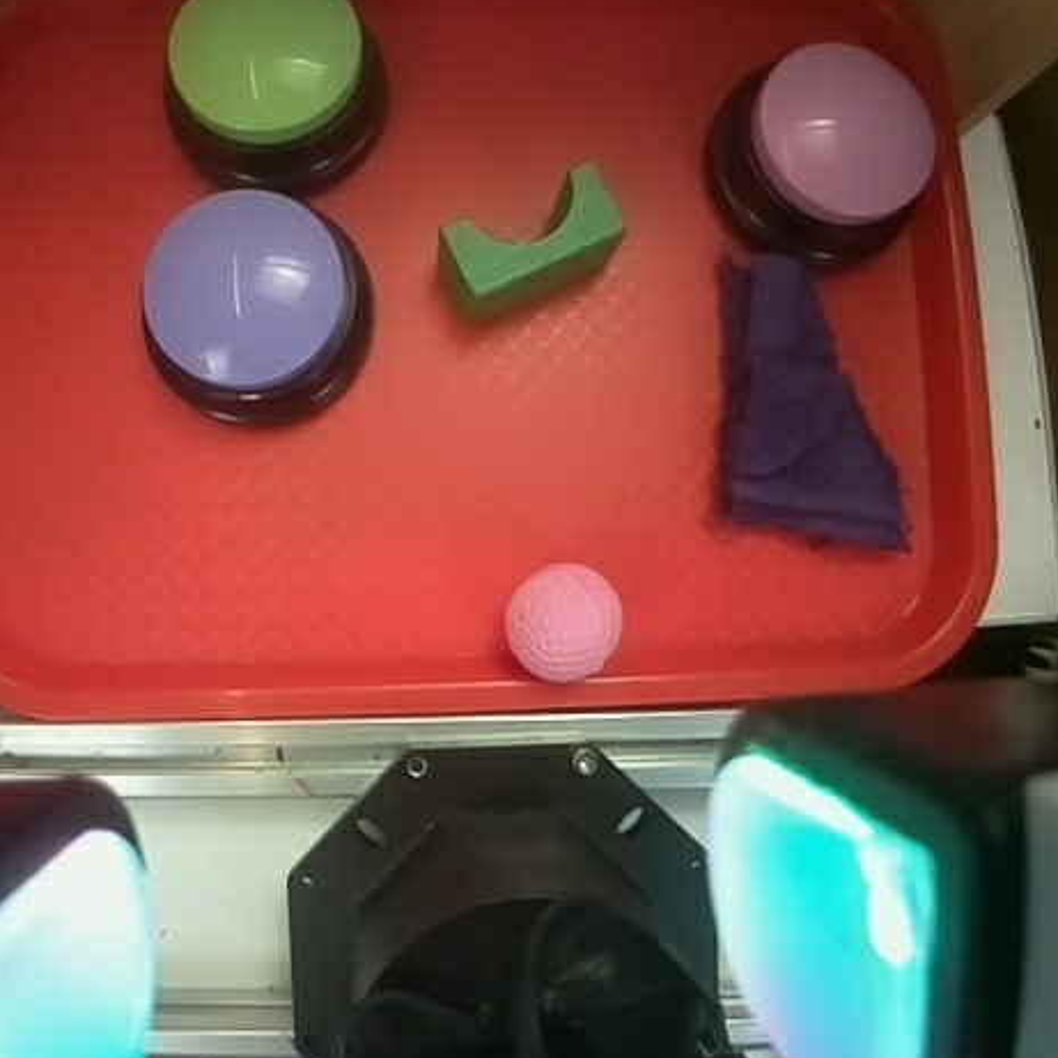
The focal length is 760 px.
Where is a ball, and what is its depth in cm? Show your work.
Pixel: (565, 620)
Endpoints: (506, 623), (623, 623)
Size in pixels = 623 − 506 = 117 px
Real size ≈ 4.0 cm
Depth = focal length × real size / size in pixels = 760 × 4.0 / 117 = 26.0 cm
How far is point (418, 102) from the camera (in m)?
0.30
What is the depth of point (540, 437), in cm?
29.4
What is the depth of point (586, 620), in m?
0.26
